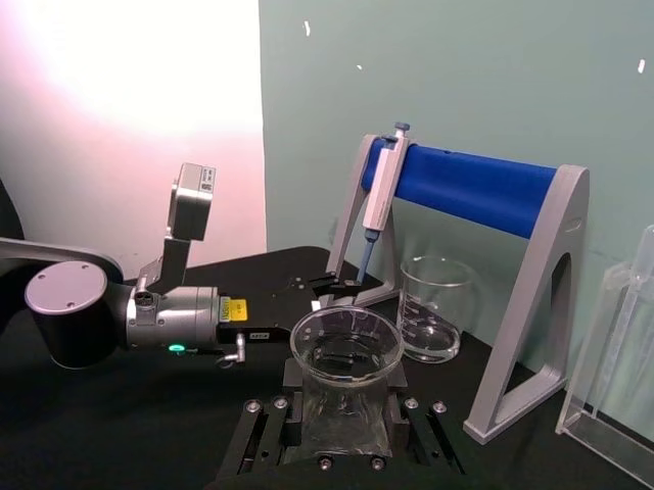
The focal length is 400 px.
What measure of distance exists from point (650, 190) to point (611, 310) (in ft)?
0.40

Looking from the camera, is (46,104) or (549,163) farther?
(46,104)

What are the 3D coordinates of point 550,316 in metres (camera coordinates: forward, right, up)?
(0.447, 0.253, -0.080)

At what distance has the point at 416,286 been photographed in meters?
0.49

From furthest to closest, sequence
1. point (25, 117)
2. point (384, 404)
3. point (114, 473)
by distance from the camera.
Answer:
point (25, 117), point (114, 473), point (384, 404)

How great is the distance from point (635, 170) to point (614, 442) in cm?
27.1

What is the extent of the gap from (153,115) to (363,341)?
900 mm

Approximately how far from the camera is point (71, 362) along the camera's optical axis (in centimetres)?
33.0

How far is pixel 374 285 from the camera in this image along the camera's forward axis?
0.73m

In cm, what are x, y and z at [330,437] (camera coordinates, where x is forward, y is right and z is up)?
(15.2, 0.2, -7.3)

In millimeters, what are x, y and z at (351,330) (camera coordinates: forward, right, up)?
(174, 12, -37)

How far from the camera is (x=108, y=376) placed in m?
0.47

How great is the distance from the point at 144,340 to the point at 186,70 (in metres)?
0.76

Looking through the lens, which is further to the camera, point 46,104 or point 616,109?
point 46,104

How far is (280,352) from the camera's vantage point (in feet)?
1.74

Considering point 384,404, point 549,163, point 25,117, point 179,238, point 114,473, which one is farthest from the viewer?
point 25,117

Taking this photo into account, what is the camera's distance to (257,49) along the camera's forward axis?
0.96m

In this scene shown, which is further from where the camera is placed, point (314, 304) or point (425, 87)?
point (425, 87)

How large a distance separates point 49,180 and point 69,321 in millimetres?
702

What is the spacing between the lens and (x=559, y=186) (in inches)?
13.87

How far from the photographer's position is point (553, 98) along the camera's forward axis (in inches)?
17.13

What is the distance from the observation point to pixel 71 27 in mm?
780

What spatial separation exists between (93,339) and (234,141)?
773 mm
